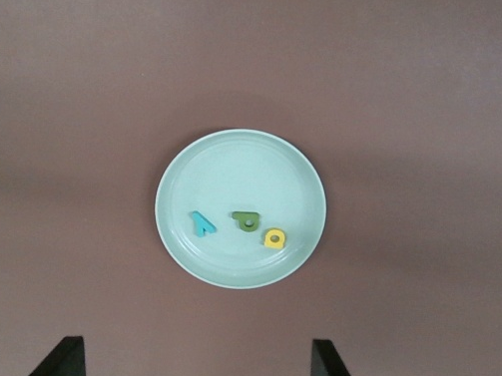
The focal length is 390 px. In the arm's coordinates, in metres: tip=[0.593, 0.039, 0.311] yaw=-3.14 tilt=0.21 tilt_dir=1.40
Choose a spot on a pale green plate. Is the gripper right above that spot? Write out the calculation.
Pale green plate: pixel (235, 170)
Spot straight below the gripper: (224, 175)
Gap right in the image ≈ 0.012 m
Gap up in the image ≈ 0.007 m
Image right, in the arm's axes = (cos(yaw), sin(yaw)) = (cos(-3.14), sin(-3.14)) = (-1.000, -0.002)
Image up, in the arm's axes = (-sin(yaw), cos(yaw)) = (0.002, -1.000)
Move = gap right × image right + gap up × image up = 0.012 × (-1.000, -0.002) + 0.007 × (0.002, -1.000) = (-0.012, -0.007) m
Target = tip + move = (0.593, 0.039) + (-0.012, -0.007) = (0.581, 0.032) m
Distance to move = √((-0.012)² + (-0.007)²) = 0.014 m
Lined up (within 0.02 m)? 0.014 < 0.02, so yes
